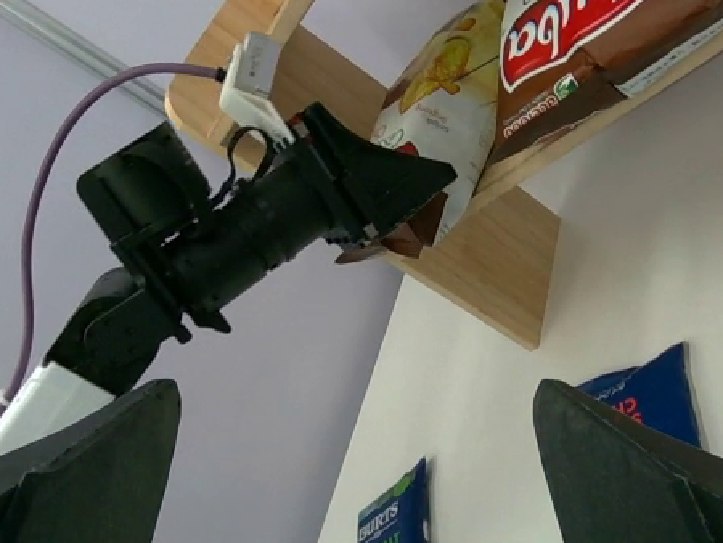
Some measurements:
- Estimate the distance from the camera to point column 620, row 460. Round it. Tell me briefly.
- Close to 4 inches.
- Work out how far point column 40, row 145 is from the camera's viewpoint. Round it. Tell me briefly.
- Depth: 38 inches.
- Using depth, how far is point column 331, row 349 from point column 40, row 145? Round it. Tell me briefly.
- Looks like 22 inches.
- Is point column 331, row 349 located more distant from the camera compared to point column 241, row 200? Reply YES or NO.
- YES
- I need to know: is point column 103, row 129 over 90 inches from the camera? Reply YES or NO.
- NO
- Point column 206, row 399 is how far from the camera? Round it. Tell me briefly.
- 38 inches or so.
- What distance separates point column 545, row 220 from the camera? Round it. Tell me briefly.
- Approximately 32 inches.
- Tell me how far it is between point column 620, row 460 and point column 206, row 399. Round it. Answer in a sentence.
- I'd say 36 inches.
